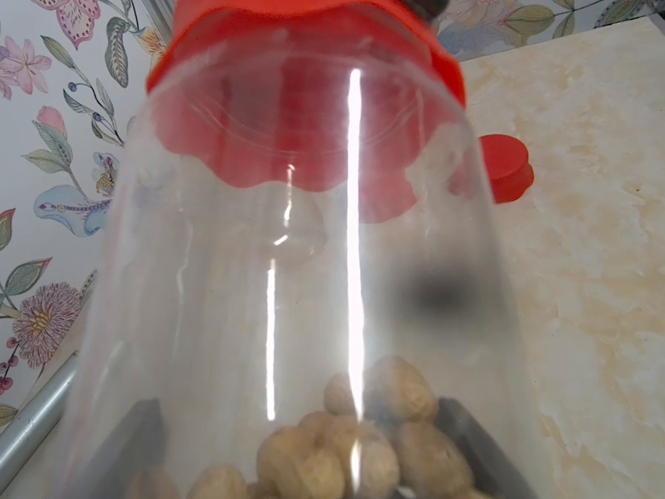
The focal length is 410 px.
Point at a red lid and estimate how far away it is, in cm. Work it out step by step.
Position in the image: (503, 151)
Edges: (500, 134), (517, 199)
Apparent size = sqrt((517 - 500)**2 + (199 - 134)**2) = 67 px
True size ~ 6.4 cm
Distance from the camera = focal length * true size / apparent size = 410 * 6.4 / 67 = 39.2 cm
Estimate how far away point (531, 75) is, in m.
0.518
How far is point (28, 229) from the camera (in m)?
0.468
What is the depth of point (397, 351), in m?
0.047
